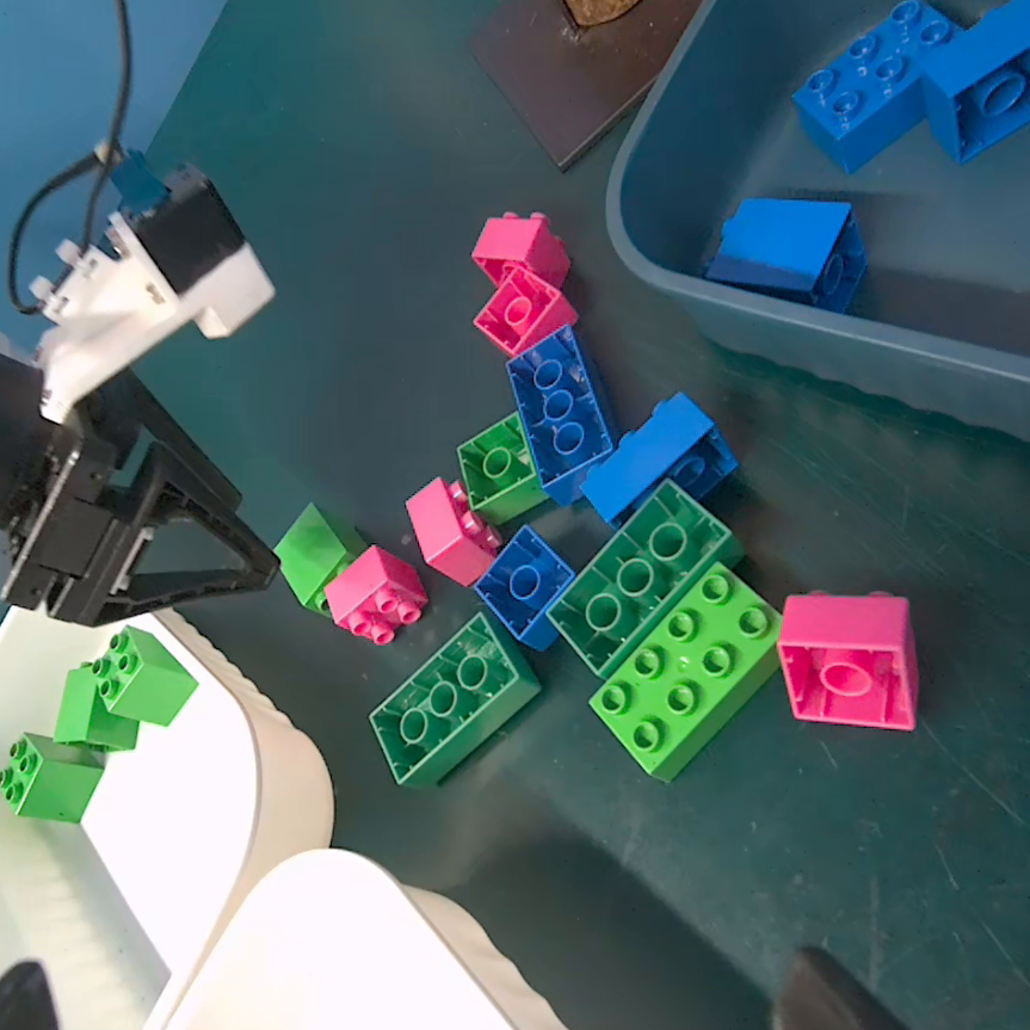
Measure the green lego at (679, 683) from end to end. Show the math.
Real size ≈ 6.1 cm
Endpoints: (623, 741), (762, 599)
Apparent size = √((762 − 623)² + (741 − 599)²) = 199 px
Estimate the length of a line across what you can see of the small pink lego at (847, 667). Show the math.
Real size ≈ 3.8 cm
Endpoints: (847, 597), (847, 723)
Apparent size = 723 − 597 = 126 px
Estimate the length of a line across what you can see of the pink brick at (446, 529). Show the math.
Real size ≈ 4.1 cm
Endpoints: (417, 493), (482, 573)
Apparent size = √((482 − 417)² + (573 − 493)²) = 103 px
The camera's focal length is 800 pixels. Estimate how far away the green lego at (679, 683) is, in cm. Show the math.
Distance = focal length × real size / apparent size = 800 × 6.1 / 199 = 24.5 cm
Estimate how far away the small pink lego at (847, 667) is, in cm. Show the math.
Distance = focal length × real size / apparent size = 800 × 3.8 / 126 = 24.1 cm
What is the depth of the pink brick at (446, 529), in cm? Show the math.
Distance = focal length × real size / apparent size = 800 × 4.1 / 103 = 31.8 cm
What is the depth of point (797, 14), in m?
0.305
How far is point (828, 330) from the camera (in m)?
0.230
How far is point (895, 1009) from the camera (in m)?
0.219
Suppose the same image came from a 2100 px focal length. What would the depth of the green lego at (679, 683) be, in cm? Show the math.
Distance = focal length × real size / apparent size = 2100 × 6.1 / 199 = 64.4 cm
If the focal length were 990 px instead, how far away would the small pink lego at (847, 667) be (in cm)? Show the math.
Distance = focal length × real size / apparent size = 990 × 3.8 / 126 = 29.9 cm
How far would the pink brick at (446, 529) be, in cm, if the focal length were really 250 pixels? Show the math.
Distance = focal length × real size / apparent size = 250 × 4.1 / 103 = 10.0 cm
